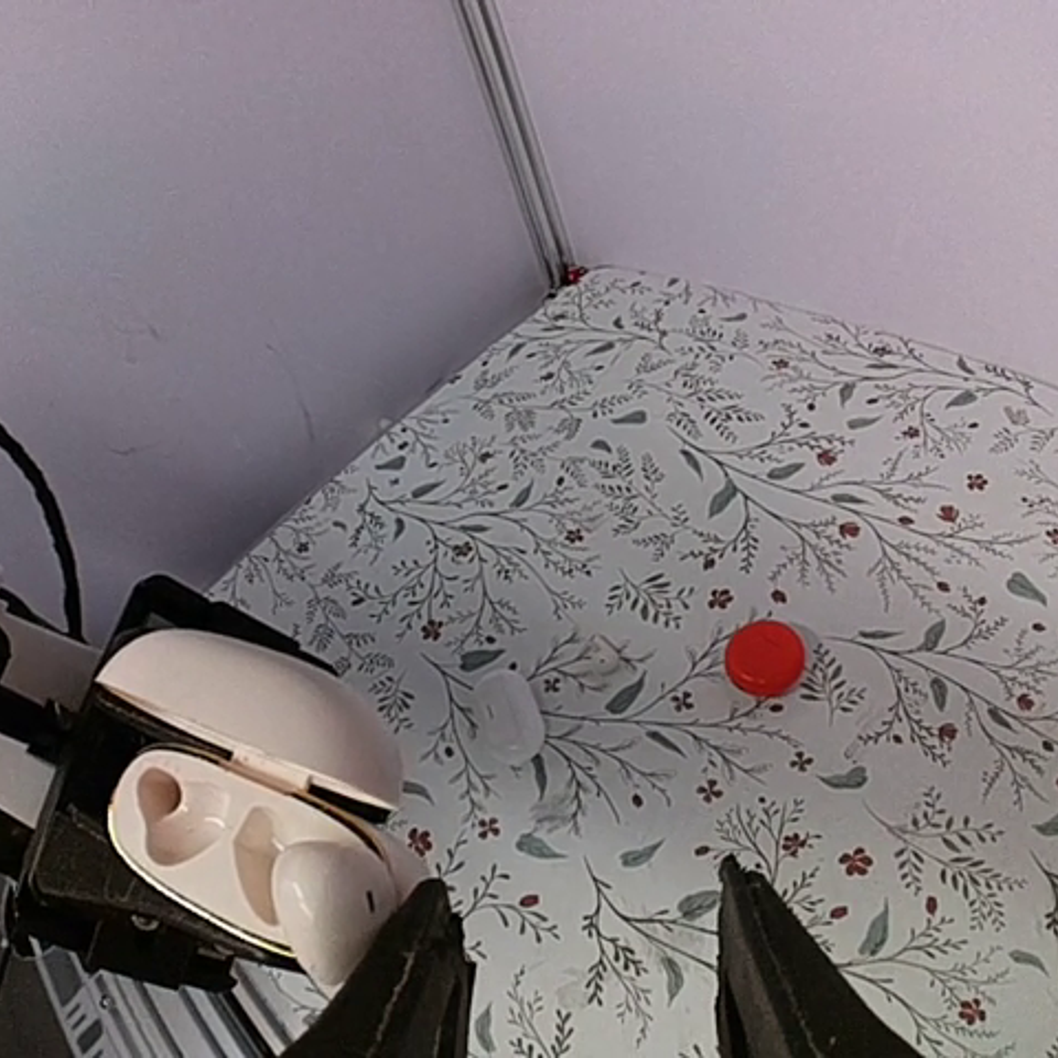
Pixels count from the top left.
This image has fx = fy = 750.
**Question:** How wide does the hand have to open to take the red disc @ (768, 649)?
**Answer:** 2 in.

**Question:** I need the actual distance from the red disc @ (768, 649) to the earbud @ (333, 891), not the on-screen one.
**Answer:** 15 in.

